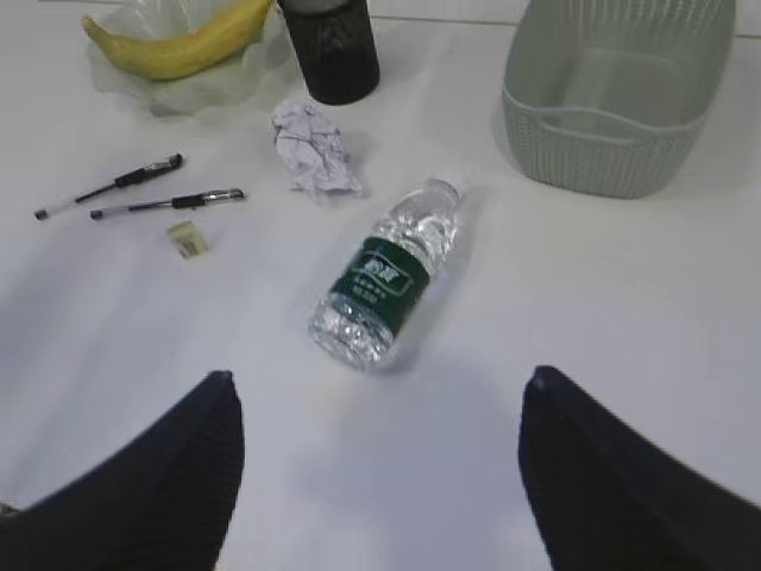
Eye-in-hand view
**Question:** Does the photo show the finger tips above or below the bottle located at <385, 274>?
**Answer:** In the photo, the finger tips are below the bottle located at <385, 274>.

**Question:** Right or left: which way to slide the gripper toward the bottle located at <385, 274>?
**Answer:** Going by the photo, right.

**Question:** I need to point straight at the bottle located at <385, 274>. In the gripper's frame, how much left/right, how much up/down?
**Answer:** Move the gripper 11 millimetres right and 106 millimetres down.

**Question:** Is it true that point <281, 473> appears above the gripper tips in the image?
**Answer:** No.

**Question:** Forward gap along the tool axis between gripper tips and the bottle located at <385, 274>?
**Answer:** Close to 274 millimetres.

